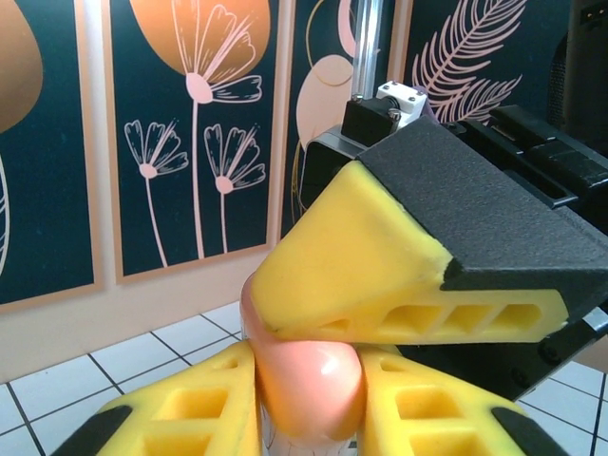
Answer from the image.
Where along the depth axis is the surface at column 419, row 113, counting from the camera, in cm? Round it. 17
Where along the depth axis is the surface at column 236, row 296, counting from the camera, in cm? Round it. 78
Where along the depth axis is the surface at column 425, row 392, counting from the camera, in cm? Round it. 7
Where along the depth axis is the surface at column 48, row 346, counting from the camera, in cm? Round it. 53
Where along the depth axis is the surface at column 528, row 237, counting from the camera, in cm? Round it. 7
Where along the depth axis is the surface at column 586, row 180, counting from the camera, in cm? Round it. 9
